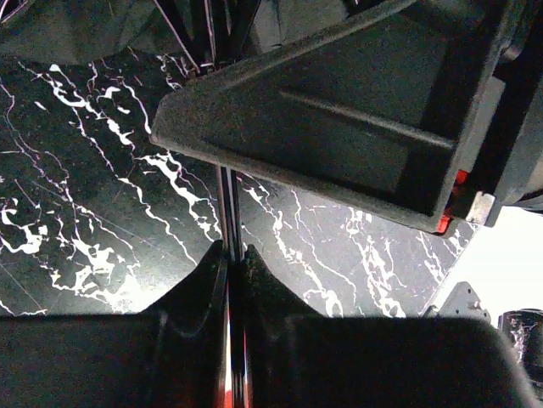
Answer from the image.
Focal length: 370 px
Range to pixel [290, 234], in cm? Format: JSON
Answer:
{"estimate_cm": 39.4}
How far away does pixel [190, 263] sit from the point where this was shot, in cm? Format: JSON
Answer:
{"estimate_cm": 32.9}
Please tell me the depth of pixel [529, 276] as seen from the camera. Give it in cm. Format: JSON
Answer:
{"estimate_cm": 59.9}
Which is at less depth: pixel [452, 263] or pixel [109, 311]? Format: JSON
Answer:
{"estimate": "pixel [109, 311]"}
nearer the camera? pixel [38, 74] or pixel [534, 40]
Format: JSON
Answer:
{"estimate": "pixel [534, 40]"}
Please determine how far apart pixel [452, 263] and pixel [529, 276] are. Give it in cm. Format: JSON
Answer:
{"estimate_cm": 18.0}
